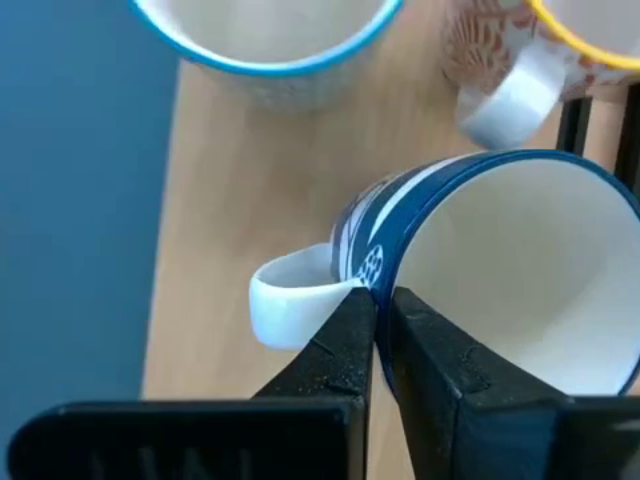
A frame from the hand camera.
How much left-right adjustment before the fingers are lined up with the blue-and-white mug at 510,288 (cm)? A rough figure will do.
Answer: 4 centimeters to the right.
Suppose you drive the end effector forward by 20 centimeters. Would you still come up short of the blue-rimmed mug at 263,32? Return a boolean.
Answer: False
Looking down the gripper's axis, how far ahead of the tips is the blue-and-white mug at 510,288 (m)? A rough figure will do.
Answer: About 0.03 meters.
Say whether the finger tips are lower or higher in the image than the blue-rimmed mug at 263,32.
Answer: Lower.
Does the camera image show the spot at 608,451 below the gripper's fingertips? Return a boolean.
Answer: True.
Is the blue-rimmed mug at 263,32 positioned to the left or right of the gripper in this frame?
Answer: Left.
